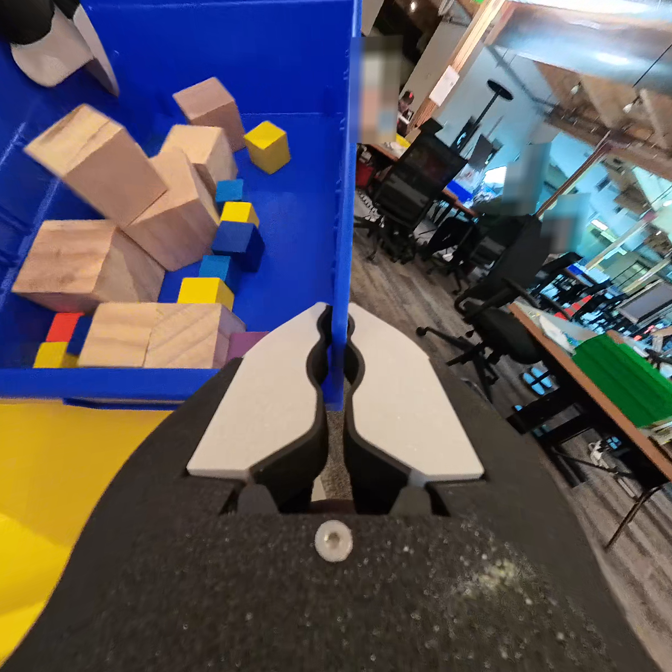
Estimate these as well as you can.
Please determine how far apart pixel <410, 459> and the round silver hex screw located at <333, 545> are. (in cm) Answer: 2.3cm
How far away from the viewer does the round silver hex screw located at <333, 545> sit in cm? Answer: 5.3cm
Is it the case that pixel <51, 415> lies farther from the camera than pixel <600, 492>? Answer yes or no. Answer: no
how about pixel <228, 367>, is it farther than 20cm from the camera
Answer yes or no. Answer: no
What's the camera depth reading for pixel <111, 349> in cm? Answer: 16.1cm
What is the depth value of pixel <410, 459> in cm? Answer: 6.6cm
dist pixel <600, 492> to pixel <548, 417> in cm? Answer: 148.7cm
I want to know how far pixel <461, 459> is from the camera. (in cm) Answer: 6.6cm
